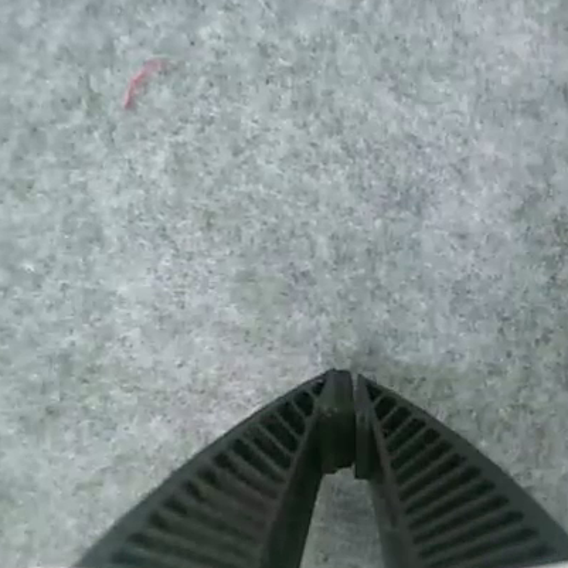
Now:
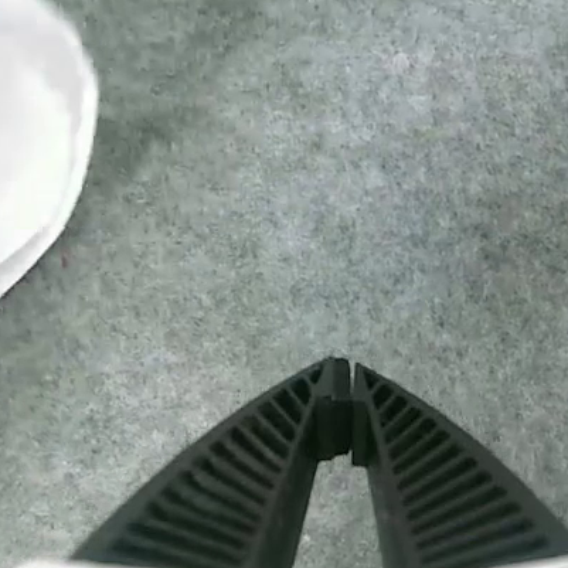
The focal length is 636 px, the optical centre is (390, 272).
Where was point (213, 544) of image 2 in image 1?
on the gripper
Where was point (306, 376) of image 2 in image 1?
on the gripper
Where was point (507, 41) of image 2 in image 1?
out of view
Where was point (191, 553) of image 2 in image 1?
on the gripper
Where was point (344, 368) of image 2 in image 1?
on the gripper
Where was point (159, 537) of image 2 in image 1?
on the gripper
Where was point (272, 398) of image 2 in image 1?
on the gripper
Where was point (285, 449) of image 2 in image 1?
on the gripper
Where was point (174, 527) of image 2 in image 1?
on the gripper
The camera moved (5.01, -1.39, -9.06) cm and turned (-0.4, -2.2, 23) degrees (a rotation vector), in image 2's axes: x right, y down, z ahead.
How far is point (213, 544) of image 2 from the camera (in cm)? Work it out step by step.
Same point in image 1: it moves with the camera, so can't triangulate
Depth by eye ≈ 8.3 cm
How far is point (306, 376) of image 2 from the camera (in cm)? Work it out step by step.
Same point in image 1: it moves with the camera, so can't triangulate
Depth by eye ≈ 12.7 cm
